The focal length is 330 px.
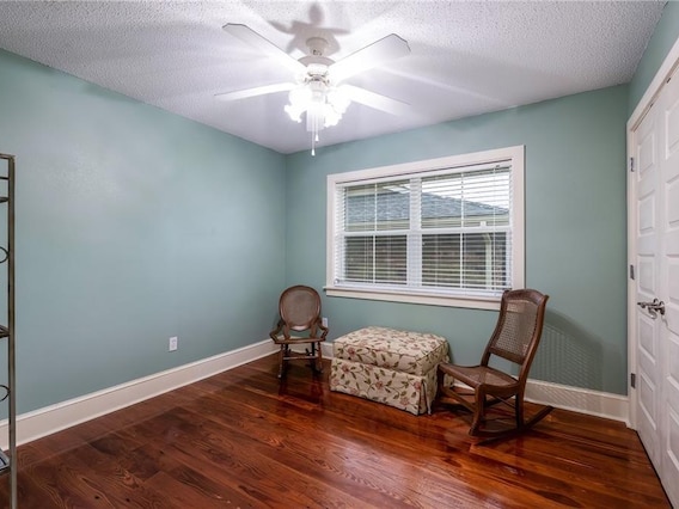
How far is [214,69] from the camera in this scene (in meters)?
2.26

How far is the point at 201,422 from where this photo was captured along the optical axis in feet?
7.89

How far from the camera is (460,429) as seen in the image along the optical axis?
87.6 inches

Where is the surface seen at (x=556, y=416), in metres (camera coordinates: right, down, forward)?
(1.59, 1.18, 2.36)

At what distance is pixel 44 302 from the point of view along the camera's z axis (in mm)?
2262

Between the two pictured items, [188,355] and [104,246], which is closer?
[104,246]

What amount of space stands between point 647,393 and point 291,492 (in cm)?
209

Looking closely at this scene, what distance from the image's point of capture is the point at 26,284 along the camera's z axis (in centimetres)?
218

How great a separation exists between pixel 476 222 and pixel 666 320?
5.04 feet

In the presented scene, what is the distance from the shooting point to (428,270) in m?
3.21

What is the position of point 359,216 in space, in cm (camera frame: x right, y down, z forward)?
(23, -42, 366)

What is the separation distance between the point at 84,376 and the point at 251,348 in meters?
1.51

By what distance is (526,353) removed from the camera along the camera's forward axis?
2225 mm

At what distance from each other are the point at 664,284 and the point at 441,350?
158cm

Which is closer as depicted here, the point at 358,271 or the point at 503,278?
the point at 503,278

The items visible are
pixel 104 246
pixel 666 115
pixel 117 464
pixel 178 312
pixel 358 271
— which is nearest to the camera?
pixel 666 115

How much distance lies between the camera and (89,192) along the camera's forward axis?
2465 millimetres

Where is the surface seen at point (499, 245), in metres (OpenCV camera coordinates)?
(1.39, -0.08, 2.83)

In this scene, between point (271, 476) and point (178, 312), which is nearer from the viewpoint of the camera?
point (271, 476)

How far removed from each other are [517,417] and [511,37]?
7.70ft

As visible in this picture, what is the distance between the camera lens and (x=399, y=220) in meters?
3.39

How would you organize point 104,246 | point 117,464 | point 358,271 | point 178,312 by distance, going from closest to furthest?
1. point 117,464
2. point 104,246
3. point 178,312
4. point 358,271

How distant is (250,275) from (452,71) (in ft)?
8.90
